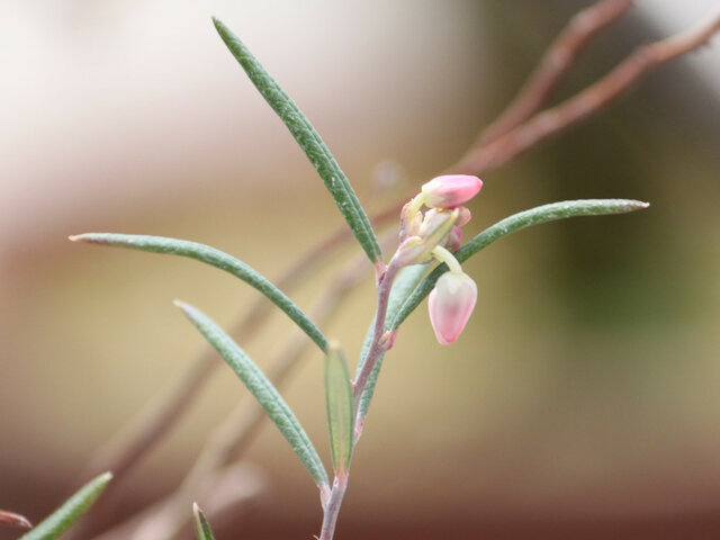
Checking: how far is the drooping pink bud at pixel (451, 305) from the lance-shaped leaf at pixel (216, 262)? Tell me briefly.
The distance is about 20 mm.
